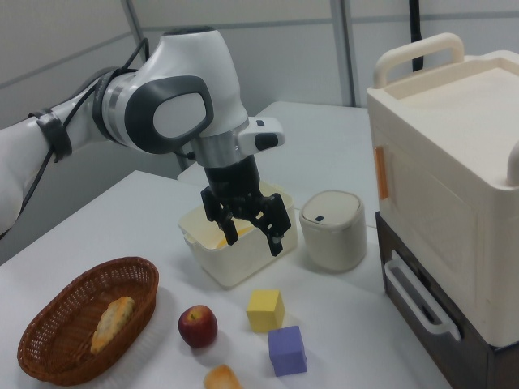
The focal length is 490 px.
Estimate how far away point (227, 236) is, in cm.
79.8
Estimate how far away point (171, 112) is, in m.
0.574
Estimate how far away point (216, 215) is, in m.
0.796
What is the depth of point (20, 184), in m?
0.527
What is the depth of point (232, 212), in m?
0.755
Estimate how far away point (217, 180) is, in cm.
69.1
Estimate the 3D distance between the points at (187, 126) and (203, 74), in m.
0.069
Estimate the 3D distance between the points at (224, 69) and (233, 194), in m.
0.175
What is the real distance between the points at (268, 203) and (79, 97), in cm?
28.9
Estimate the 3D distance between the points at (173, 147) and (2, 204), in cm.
20.0
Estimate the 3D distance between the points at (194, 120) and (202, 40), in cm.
9.8
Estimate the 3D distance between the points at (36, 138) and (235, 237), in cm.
34.6
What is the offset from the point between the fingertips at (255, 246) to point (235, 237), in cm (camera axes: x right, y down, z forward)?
-3.2, -1.2, 2.7
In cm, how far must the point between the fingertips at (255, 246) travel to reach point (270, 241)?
5.7
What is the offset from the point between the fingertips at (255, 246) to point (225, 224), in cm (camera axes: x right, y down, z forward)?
-4.8, -3.5, 0.4
